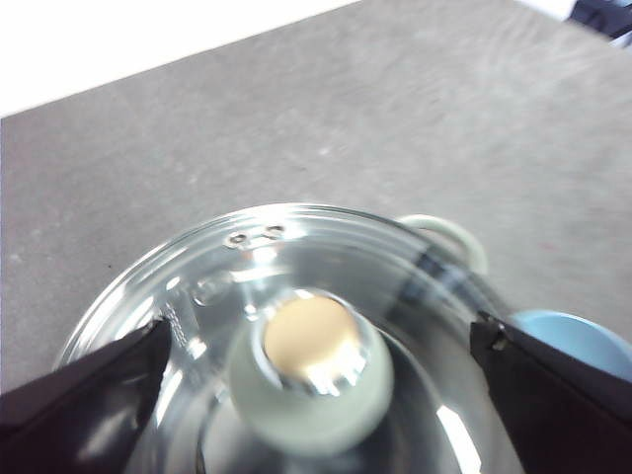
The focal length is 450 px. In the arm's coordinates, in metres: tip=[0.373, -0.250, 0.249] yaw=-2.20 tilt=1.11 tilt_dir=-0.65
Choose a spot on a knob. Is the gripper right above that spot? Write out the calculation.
Knob: at (311, 370)
Where the gripper would land: (319, 411)
Gap right in the picture ≈ -0.003 m
Gap up in the picture ≈ 0.006 m
Picture right, in the arm's axes = (cos(yaw), sin(yaw)) = (cos(-2.20), sin(-2.20)) = (-0.589, -0.808)
Picture up, in the arm's axes = (-sin(yaw), cos(yaw)) = (0.808, -0.589)
Move = gap right × picture right + gap up × picture up = -0.003 × (-0.589, -0.808) + 0.006 × (0.808, -0.589) = (0.007, -0.001) m
Target = tip + move = (0.373, -0.250) + (0.007, -0.001) = (0.380, -0.251) m
Distance to move = √(0.007² + (-0.001)²) = 0.007 m
Lined up (within 0.02 m)? 0.007 < 0.02, so yes
